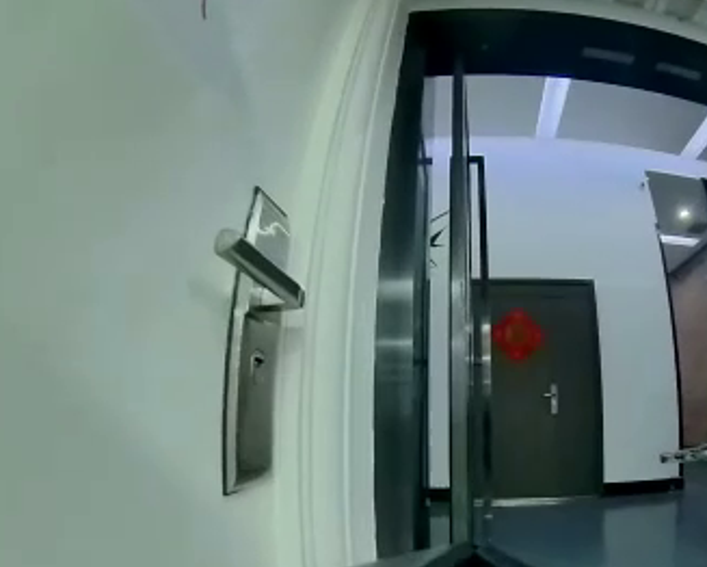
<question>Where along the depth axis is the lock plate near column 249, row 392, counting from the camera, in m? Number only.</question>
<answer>0.344</answer>
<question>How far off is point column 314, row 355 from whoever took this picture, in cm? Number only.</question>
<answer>42.8</answer>
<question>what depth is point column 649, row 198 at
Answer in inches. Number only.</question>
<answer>123.4</answer>
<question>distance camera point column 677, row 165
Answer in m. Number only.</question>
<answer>3.172</answer>
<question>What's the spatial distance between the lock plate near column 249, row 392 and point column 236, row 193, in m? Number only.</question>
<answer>0.212</answer>
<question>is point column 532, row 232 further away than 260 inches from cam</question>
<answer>No.</answer>
